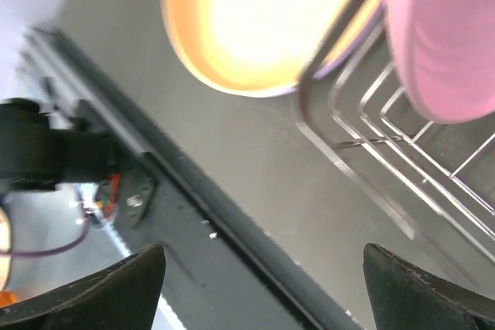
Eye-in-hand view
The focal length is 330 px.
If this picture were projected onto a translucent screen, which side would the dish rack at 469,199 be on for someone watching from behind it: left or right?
Left.
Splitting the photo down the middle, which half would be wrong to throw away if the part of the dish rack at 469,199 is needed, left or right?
Right.
